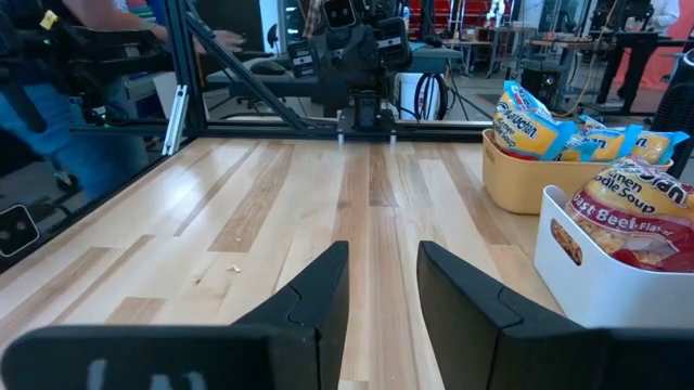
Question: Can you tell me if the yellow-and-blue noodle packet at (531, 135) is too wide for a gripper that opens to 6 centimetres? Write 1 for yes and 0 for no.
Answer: 1

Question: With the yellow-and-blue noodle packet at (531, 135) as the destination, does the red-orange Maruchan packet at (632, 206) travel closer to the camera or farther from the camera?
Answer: farther

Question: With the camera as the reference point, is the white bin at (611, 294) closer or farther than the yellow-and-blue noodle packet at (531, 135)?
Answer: closer

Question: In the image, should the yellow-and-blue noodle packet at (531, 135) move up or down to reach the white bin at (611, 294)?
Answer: down

